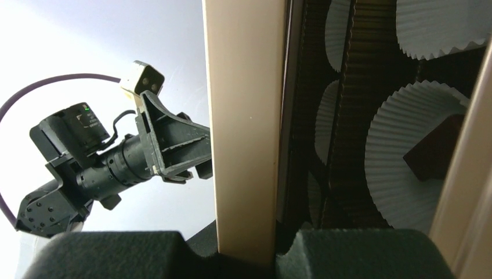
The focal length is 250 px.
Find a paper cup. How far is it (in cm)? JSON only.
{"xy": [417, 107], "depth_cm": 12.4}
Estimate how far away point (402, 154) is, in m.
0.14
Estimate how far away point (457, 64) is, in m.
0.11
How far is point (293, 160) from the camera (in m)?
0.27
